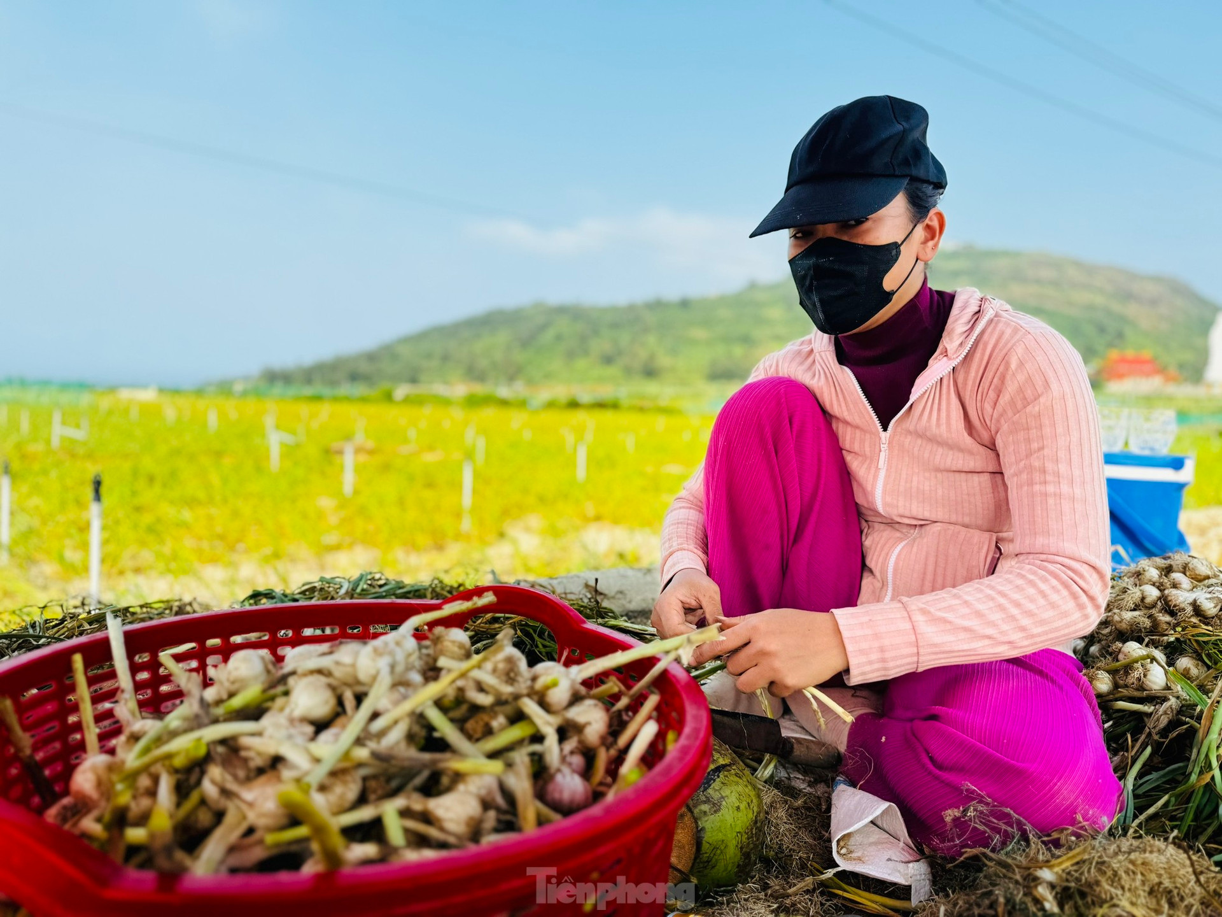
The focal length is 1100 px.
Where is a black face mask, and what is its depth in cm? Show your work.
Position in the image: (844, 281)
Endpoints: (798, 298), (916, 258)
Span in pixels = sqrt((916 - 798)^2 + (298 - 258)^2) = 125 px
Actual span ≈ 15.4 cm
Depth = focal length * actual span / span in pixels = 1100 * 15.4 / 125 = 135.5 cm
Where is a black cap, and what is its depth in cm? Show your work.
Position in the image: (855, 164)
Endpoints: (751, 235), (928, 118)
Span in pixels = sqrt((928 - 751)^2 + (235 - 118)^2) = 212 px
Actual span ≈ 24.6 cm
Depth = focal length * actual span / span in pixels = 1100 * 24.6 / 212 = 127.6 cm
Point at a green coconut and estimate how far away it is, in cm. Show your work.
Position in the image: (718, 825)
Endpoints: (704, 888), (737, 756)
Span in pixels = sqrt((737 - 704)^2 + (888 - 756)^2) = 136 px
Actual span ≈ 14.8 cm
Depth = focal length * actual span / span in pixels = 1100 * 14.8 / 136 = 119.7 cm
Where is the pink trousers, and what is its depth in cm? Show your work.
Position in the image: (928, 716)
Endpoints: (715, 426), (1056, 829)
Span in pixels = sqrt((1056 - 715)^2 + (829 - 426)^2) = 528 px
Actual span ≈ 59.3 cm
Depth = focal length * actual span / span in pixels = 1100 * 59.3 / 528 = 123.5 cm
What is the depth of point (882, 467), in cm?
140.1
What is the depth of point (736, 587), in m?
1.401
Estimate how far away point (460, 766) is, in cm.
85.1
